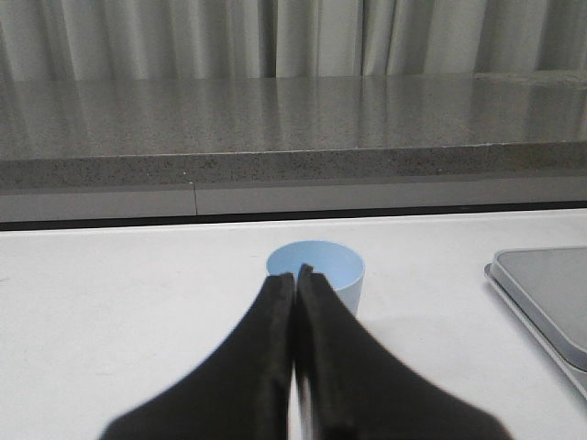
Which of these is closer to the viewer: the cup @ <332, 268> or the point at <151, 182>?
Answer:
The cup @ <332, 268>
Which of these is closer to the viewer: the point at <488, 415> or the point at <567, 59>?
Answer:
The point at <488, 415>
Which of these is closer to the viewer: the point at <162, 290> or the point at <400, 348>?
Answer:
The point at <400, 348>
Which of these is closer to the viewer: the point at <138, 401> or the point at <144, 283>?
Answer:
The point at <138, 401>
